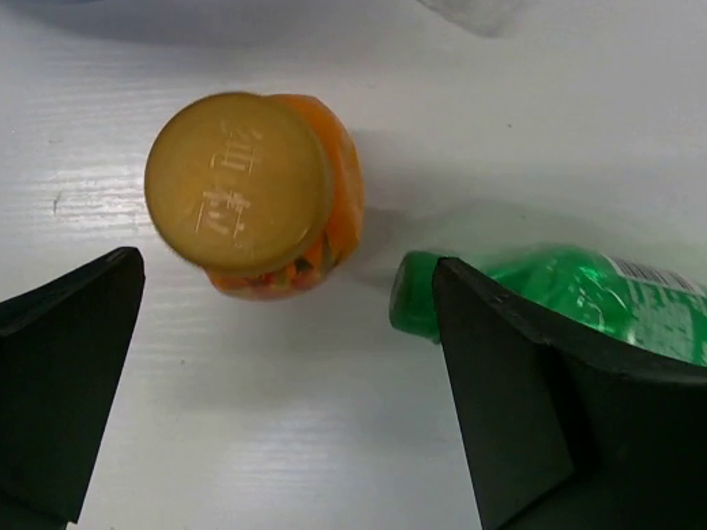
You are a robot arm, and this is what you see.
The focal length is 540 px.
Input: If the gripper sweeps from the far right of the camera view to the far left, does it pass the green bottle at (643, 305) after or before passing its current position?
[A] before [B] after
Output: A
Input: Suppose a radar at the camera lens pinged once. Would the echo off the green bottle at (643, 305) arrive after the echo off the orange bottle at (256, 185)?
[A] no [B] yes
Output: B
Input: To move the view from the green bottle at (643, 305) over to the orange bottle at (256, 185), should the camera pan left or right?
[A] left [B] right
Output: A
